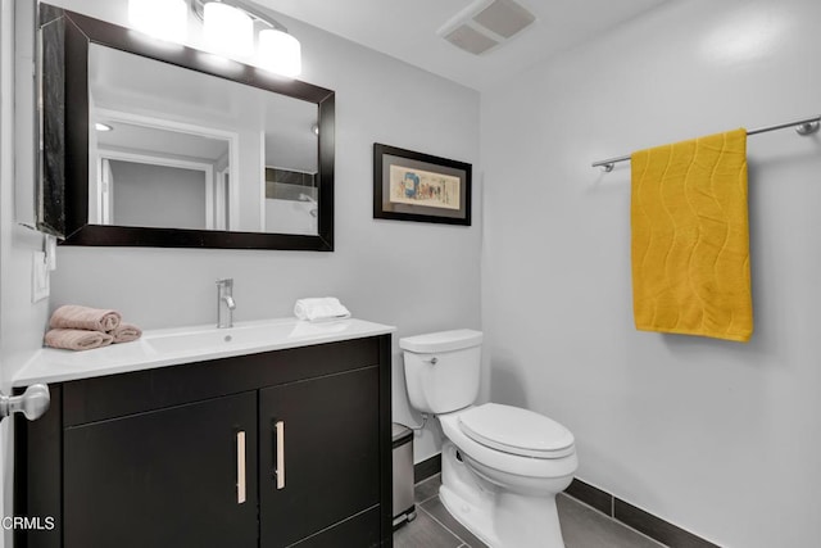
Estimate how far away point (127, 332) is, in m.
1.190
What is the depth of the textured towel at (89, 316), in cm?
111.8
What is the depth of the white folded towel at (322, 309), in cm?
163.6
